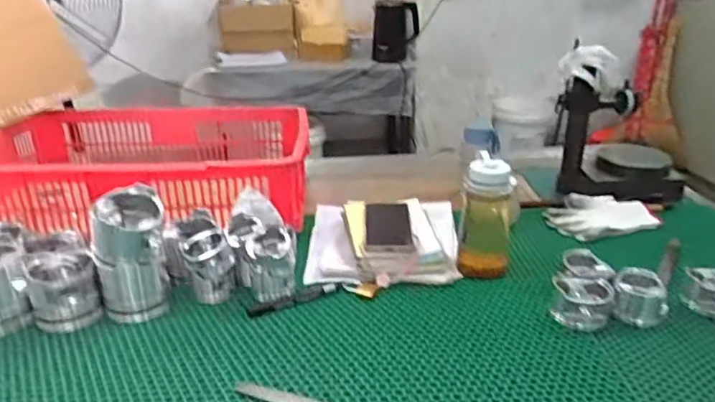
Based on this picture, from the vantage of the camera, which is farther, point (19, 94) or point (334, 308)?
point (19, 94)

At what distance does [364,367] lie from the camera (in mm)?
683

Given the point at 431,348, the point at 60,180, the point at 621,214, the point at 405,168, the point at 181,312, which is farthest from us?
the point at 405,168

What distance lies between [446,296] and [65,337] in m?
0.519

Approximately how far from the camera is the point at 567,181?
1.205 meters

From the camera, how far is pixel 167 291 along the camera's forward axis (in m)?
0.825

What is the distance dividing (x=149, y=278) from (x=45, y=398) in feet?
0.646

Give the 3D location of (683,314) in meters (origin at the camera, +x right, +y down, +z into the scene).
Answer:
(0.437, 0.151, 0.763)

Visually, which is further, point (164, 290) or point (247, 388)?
point (164, 290)

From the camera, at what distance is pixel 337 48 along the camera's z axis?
2.581 m

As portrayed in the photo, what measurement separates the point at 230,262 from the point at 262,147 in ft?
1.974

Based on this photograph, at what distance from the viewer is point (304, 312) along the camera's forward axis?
79.0cm

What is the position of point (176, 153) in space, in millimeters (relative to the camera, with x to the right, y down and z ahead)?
(-430, -111, 1350)

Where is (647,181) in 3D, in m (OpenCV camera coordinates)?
(0.583, -0.040, 1.143)

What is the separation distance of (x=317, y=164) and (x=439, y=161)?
308 mm

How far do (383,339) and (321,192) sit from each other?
61.1 cm

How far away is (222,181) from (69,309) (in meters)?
0.305

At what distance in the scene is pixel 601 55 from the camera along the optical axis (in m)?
1.085

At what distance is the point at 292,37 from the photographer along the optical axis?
8.779 ft

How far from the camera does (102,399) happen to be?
63.6 cm

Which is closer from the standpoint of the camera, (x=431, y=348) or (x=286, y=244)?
(x=431, y=348)

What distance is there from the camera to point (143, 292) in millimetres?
790

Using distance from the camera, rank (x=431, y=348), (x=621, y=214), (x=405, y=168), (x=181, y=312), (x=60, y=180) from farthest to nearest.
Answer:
(x=405, y=168)
(x=621, y=214)
(x=60, y=180)
(x=181, y=312)
(x=431, y=348)
